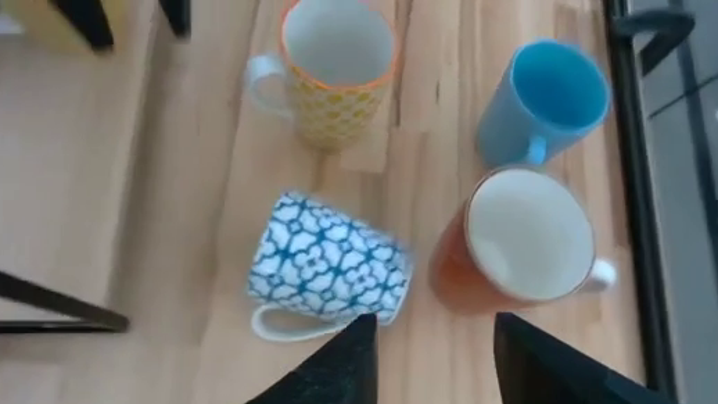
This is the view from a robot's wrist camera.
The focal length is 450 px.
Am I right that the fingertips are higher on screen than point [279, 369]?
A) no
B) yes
B
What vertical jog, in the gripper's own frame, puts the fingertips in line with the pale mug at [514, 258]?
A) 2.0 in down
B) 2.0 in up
A
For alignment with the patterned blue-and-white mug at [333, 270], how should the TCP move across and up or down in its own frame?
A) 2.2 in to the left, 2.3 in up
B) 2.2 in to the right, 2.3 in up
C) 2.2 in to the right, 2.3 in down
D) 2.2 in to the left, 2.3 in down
D
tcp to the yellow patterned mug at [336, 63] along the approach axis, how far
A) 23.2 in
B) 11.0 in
B
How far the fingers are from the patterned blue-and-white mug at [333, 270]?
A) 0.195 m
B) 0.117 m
A
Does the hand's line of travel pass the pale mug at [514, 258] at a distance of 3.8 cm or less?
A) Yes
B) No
B
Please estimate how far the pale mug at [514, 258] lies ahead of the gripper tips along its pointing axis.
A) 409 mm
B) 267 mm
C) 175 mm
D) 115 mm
C
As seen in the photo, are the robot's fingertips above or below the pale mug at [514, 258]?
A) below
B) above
A
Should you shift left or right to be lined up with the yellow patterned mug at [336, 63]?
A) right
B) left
B
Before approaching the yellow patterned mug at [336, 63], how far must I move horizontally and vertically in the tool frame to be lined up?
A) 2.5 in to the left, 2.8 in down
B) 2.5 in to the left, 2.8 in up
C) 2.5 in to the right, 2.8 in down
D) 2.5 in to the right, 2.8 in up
B
